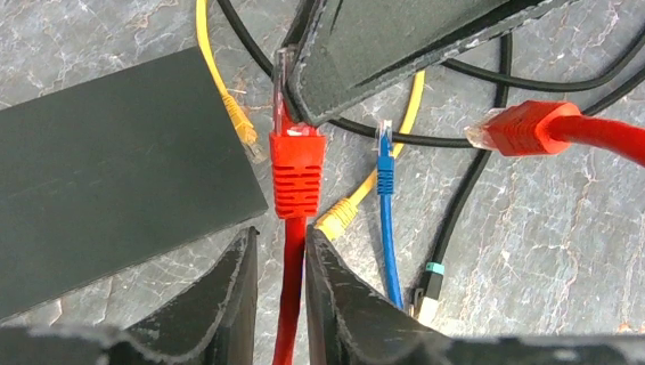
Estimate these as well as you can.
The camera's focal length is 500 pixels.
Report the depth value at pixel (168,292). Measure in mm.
Its depth is about 264 mm.
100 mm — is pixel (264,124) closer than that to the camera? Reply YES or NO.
NO
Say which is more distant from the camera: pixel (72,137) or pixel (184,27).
The more distant is pixel (184,27).
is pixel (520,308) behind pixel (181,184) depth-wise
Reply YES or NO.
YES
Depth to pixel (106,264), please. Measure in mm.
237 mm.
